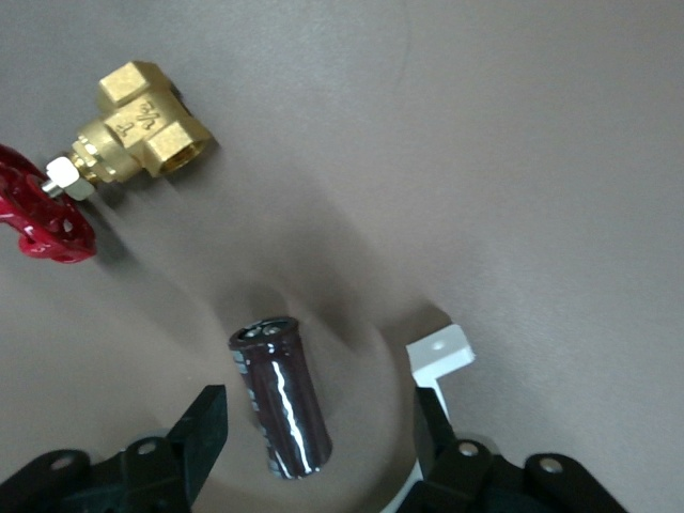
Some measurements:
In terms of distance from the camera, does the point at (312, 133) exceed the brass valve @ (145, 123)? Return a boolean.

True

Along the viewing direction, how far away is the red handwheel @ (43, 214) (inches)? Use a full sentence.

The distance between the camera and the red handwheel @ (43, 214) comes out to 5.5 in.

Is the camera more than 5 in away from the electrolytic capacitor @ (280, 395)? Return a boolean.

True

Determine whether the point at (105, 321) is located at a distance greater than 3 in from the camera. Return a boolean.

True

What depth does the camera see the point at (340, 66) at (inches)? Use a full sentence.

From the viewpoint of this photo, the point at (340, 66) is 6.4 in away.

